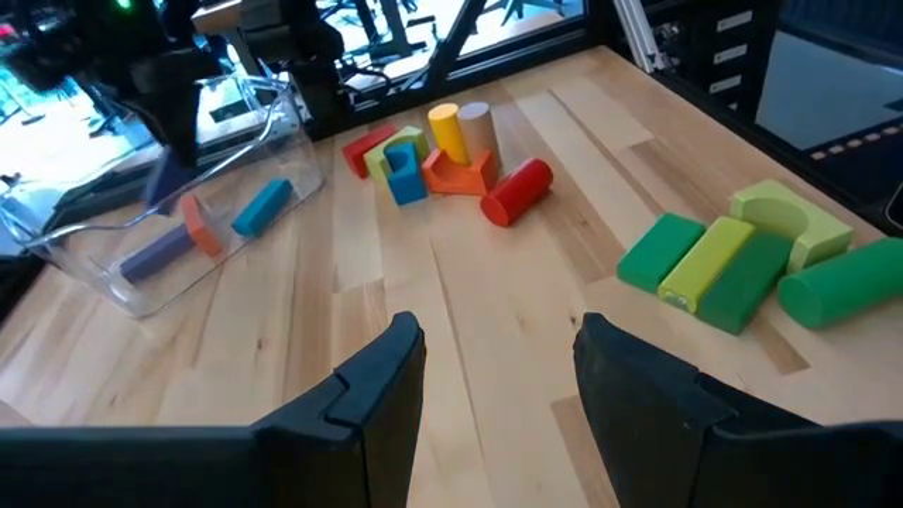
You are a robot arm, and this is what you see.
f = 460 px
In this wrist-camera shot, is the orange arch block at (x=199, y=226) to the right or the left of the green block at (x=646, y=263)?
Left
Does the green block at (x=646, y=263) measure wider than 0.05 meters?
No
